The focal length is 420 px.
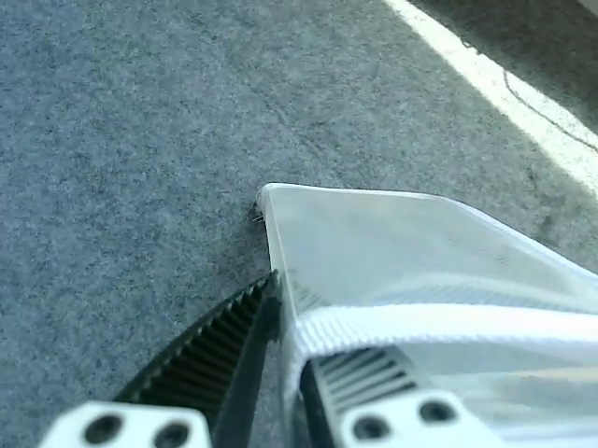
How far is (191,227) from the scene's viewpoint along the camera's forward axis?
0.929 ft

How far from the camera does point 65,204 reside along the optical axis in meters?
0.282

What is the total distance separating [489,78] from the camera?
0.349 m

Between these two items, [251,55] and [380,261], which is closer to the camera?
[380,261]

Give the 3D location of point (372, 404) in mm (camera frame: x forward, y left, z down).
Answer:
(75, -13, 32)

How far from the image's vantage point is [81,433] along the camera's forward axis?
6.9 centimetres

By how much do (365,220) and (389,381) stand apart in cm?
17.3

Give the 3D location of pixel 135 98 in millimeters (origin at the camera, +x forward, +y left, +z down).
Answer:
(315, 121, -92)

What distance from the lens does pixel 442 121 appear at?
33.0 cm

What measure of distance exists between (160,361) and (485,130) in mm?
313

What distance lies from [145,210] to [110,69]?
0.121 metres

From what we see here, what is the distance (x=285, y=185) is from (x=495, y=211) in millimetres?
153

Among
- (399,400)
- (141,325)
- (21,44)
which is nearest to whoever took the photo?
(399,400)

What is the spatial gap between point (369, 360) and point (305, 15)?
1.099 ft

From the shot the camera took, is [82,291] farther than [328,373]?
Yes

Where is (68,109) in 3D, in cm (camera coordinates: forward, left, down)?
(30.8, 16.7, -8.2)

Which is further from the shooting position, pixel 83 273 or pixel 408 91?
pixel 408 91

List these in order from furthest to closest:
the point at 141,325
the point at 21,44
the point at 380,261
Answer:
the point at 21,44
the point at 141,325
the point at 380,261

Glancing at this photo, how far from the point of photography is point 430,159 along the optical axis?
31.6 centimetres

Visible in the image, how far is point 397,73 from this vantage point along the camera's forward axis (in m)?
0.343

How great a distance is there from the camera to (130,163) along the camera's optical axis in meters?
0.296

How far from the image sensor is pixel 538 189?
31.6 centimetres

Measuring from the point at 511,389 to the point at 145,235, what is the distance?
22.3 centimetres
